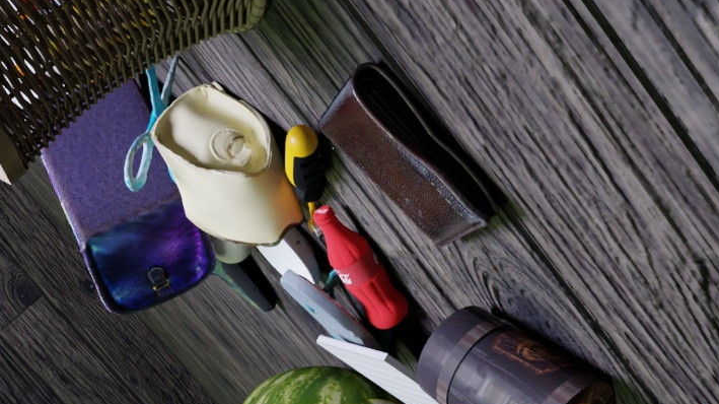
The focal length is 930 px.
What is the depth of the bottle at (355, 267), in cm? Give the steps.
Endpoints: (317, 208), (397, 325)
Real size ≈ 11.7 cm
Size in the image = √((397 - 317)² + (325 - 208)²) = 142 px
Distance = focal length · real size / size in the image = 930 · 11.7 / 142 = 76.6 cm
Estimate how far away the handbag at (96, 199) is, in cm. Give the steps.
Endpoints: (85, 111), (168, 300)
Real size ≈ 21.5 cm
Size in the image = √((168 - 85)² + (300 - 111)²) = 206 px
Distance = focal length · real size / size in the image = 930 · 21.5 / 206 = 97.1 cm
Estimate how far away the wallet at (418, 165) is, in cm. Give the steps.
Endpoints: (342, 87), (483, 227)
Real size ≈ 12.4 cm
Size in the image = √((483 - 342)² + (227 - 87)²) = 199 px
Distance = focal length · real size / size in the image = 930 · 12.4 / 199 = 57.9 cm
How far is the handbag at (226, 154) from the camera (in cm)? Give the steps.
Endpoints: (192, 88), (263, 246)
Real size ≈ 14.8 cm
Size in the image = √((263 - 192)² + (246 - 88)²) = 173 px
Distance = focal length · real size / size in the image = 930 · 14.8 / 173 = 79.6 cm
